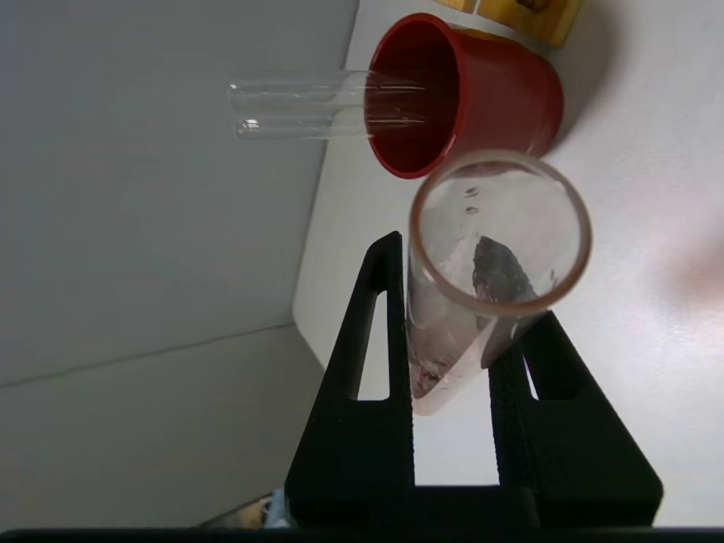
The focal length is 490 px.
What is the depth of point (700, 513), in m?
0.250
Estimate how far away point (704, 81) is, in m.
0.224
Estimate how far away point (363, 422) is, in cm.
7.8
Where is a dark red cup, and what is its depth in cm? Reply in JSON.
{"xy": [489, 102], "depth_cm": 23.4}
